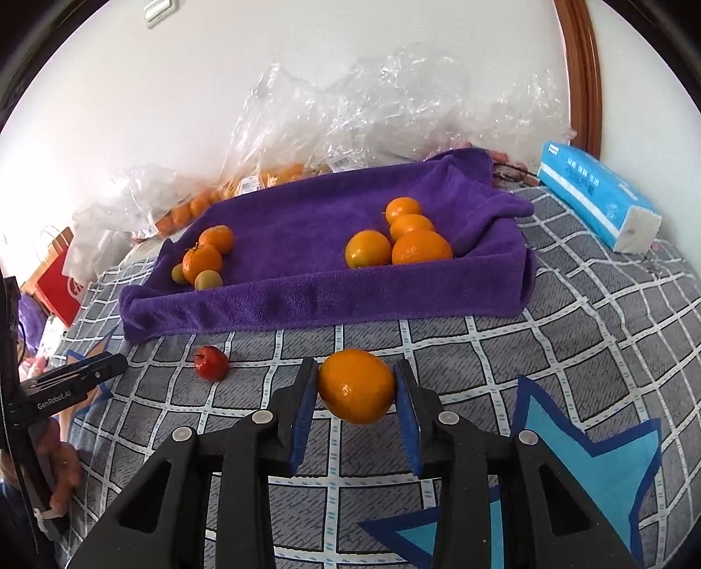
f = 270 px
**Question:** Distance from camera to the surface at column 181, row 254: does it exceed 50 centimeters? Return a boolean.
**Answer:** False

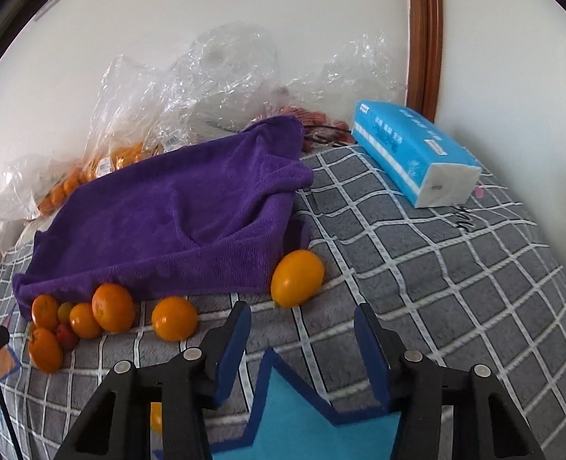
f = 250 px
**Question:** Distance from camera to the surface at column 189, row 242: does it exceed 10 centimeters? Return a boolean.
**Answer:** True

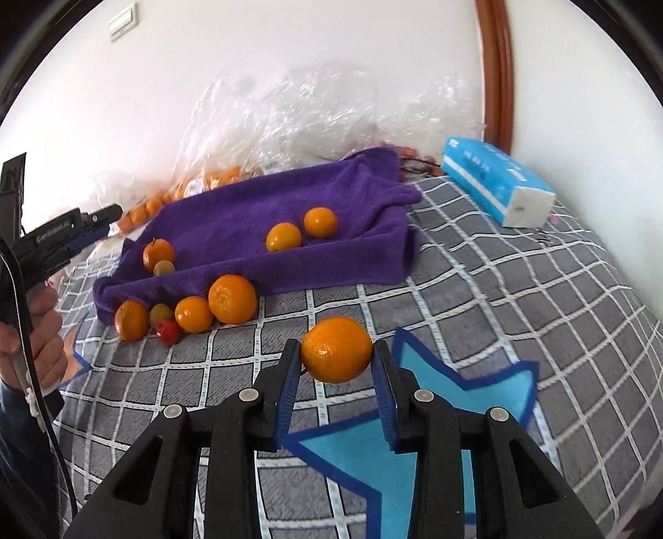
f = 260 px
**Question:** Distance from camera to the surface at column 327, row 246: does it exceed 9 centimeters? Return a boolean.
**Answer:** True

